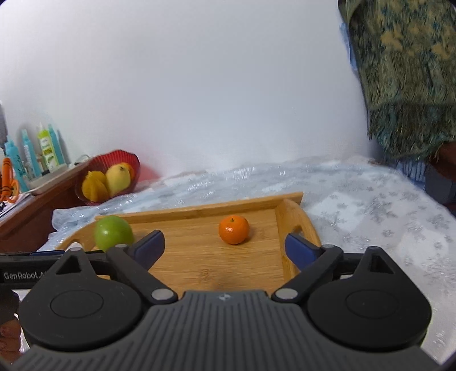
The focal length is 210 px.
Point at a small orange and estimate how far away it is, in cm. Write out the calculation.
Location: (233, 228)
Endpoints: (218, 230), (249, 230)
Size in pixels = 249 - 218 = 31 px
True size: about 3.7 cm
Depth = focal length * true size / size in pixels = 210 * 3.7 / 31 = 25.1 cm
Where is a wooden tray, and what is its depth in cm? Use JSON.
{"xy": [197, 260], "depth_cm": 24.1}
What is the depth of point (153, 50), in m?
0.54
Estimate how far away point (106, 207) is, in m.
0.44
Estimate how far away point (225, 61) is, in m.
0.54
